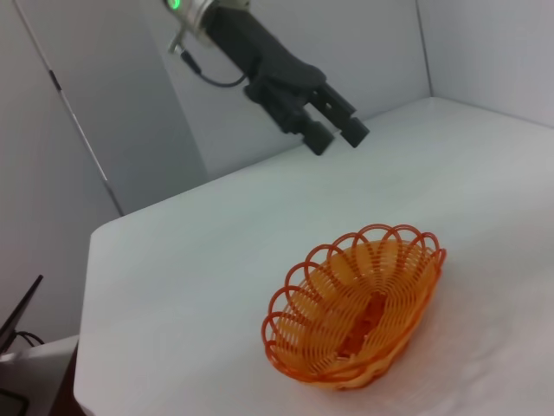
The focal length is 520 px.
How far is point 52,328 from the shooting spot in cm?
121.8

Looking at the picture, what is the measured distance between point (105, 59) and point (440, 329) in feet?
2.78

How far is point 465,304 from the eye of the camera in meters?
0.41

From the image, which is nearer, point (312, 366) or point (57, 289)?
point (312, 366)

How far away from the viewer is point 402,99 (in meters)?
0.87

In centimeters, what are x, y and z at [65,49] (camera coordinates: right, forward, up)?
(-40.3, 98.2, 29.5)

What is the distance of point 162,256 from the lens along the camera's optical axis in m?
0.65

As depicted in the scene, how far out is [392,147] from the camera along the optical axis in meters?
0.73

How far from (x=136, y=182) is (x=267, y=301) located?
70.4 cm

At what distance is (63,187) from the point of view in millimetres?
1096

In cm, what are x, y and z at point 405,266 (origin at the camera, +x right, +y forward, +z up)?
(10.1, 43.2, -4.7)

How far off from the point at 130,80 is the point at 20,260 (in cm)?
46.3

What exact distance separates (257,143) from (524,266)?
508mm

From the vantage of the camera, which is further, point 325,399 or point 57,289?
point 57,289

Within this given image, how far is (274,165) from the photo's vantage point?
0.82 m

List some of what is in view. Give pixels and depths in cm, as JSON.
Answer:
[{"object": "basket", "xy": [355, 305], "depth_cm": 44.0}]

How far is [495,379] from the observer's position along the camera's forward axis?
33.7 cm
